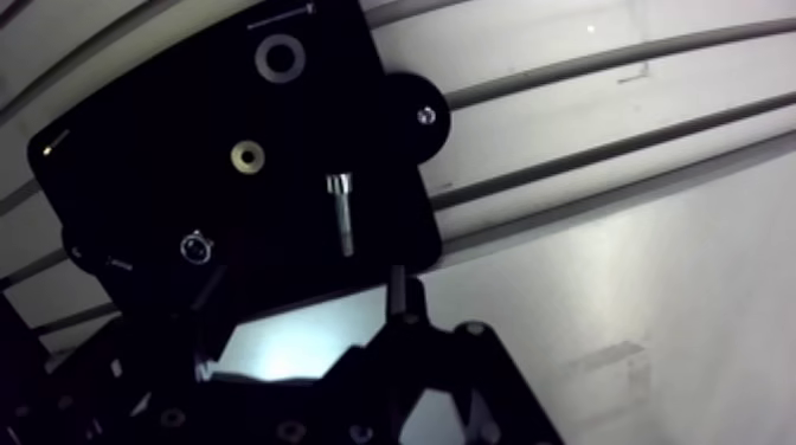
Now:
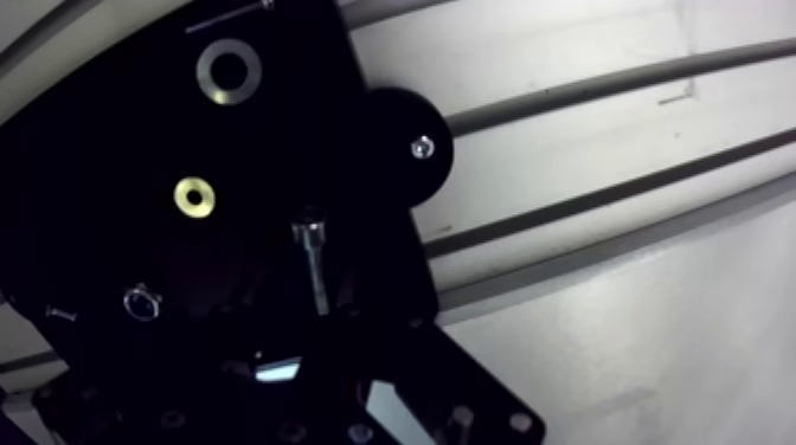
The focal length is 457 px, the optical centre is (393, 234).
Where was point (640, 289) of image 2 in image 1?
[614, 241]
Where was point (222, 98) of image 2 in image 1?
[274, 78]
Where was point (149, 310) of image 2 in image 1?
[202, 255]
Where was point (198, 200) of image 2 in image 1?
[250, 159]
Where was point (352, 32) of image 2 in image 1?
[373, 30]
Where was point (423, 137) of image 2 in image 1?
[426, 108]
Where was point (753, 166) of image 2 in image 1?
[712, 137]
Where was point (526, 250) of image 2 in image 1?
[514, 205]
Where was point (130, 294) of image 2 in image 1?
[187, 239]
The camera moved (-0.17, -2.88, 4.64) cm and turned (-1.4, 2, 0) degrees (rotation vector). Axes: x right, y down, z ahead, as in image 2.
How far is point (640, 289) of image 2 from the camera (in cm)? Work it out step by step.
In image 1: (614, 241)
Lens distortion: too large to triangulate
Depth by eye ≈ 19.9 cm
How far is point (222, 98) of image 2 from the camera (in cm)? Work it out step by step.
In image 1: (274, 78)
Lens distortion: too large to triangulate
Depth by eye ≈ 14.4 cm
